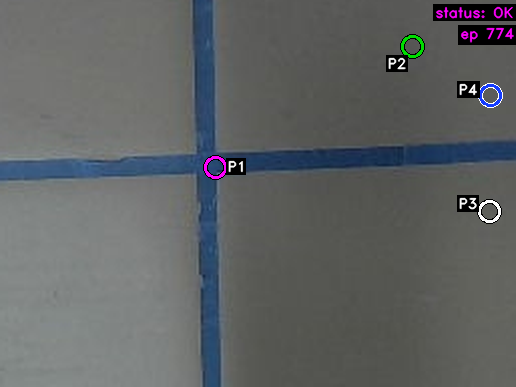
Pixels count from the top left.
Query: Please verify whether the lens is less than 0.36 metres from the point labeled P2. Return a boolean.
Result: false
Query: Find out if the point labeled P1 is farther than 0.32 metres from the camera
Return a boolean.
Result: true
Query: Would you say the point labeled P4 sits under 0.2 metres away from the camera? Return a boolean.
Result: false
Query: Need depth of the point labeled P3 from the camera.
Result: 0.478 metres
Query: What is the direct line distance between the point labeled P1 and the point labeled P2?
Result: 0.111 metres
